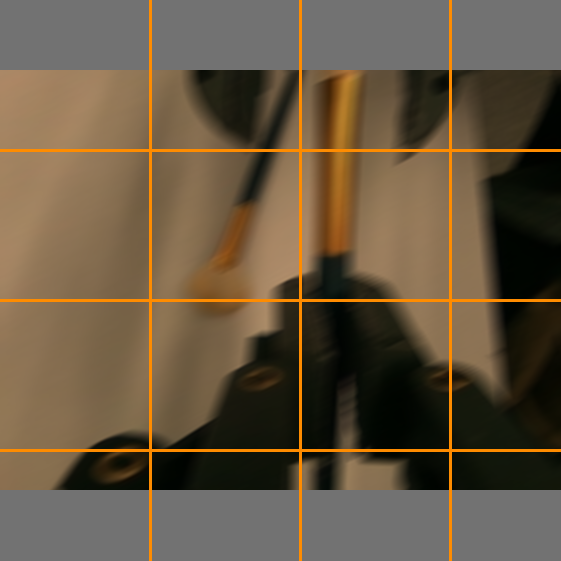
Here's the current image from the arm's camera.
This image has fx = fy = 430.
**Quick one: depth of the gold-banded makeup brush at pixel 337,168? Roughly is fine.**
9 cm

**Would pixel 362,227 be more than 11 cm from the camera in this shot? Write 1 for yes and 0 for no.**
1

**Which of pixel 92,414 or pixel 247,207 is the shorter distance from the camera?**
pixel 92,414

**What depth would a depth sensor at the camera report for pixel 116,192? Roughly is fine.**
21 cm

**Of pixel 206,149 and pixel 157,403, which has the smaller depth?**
pixel 157,403

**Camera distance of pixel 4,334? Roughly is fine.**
18 cm

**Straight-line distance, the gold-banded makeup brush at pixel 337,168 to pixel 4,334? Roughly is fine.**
17 cm

